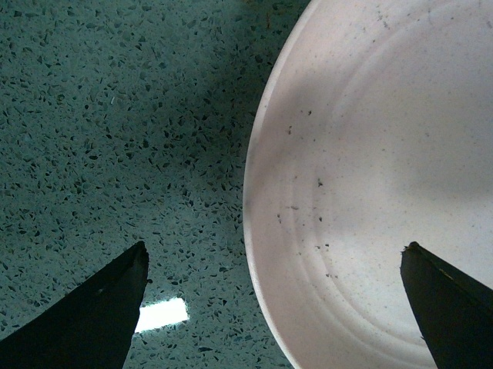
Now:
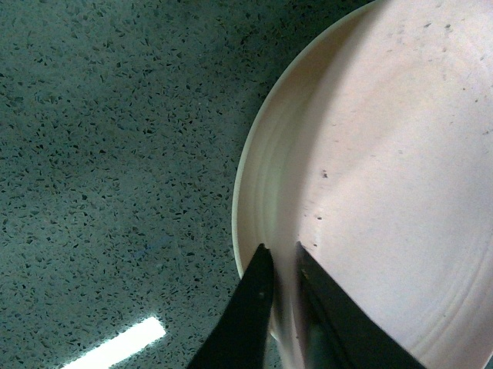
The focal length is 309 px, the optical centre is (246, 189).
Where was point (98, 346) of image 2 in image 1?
out of view
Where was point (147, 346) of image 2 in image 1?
out of view
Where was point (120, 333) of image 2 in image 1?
out of view
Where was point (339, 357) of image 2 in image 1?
on the gripper
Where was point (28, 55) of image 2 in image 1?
out of view
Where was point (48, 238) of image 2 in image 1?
out of view
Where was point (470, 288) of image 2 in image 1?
out of view
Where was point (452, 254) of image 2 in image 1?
out of view
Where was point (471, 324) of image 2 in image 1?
out of view
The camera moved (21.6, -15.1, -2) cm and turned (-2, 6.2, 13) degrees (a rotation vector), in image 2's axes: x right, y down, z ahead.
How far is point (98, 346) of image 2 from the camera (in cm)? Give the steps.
Same point in image 1: out of view, so can't triangulate
Depth by eye ≈ 17.4 cm
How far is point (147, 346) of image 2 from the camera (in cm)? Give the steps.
Same point in image 1: out of view, so can't triangulate
Depth by eye ≈ 18.1 cm
